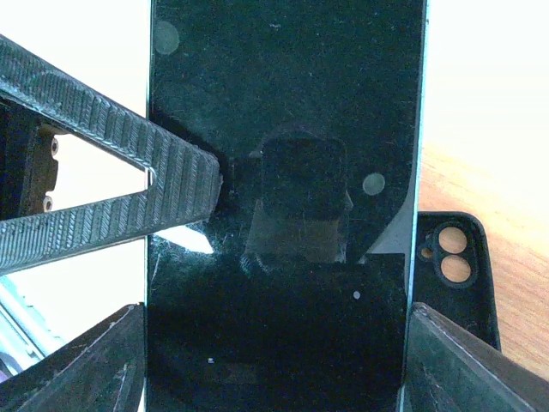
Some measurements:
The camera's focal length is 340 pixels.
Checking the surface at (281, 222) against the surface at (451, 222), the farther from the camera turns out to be the surface at (451, 222).
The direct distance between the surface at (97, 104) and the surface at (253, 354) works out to 2.9 inches.
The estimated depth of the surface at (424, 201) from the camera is 8.7 inches.
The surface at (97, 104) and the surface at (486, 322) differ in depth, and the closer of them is the surface at (97, 104).
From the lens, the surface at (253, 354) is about 3.5 inches away.
